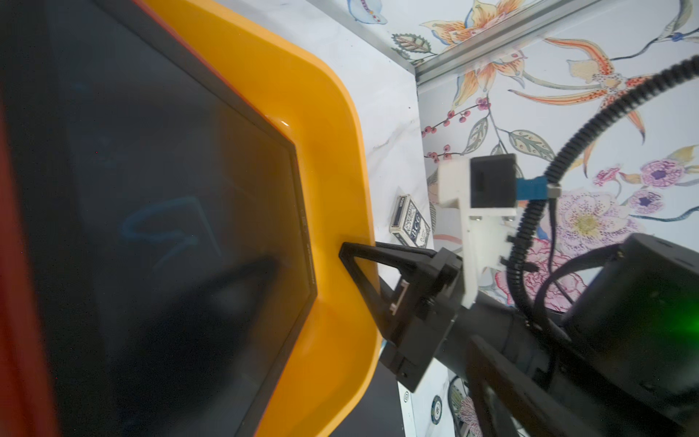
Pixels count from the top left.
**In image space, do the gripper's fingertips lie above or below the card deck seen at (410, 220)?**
below

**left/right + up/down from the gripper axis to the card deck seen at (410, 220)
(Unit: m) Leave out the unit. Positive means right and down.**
0.098, 0.092

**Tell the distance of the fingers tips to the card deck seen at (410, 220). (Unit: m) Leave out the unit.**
0.302

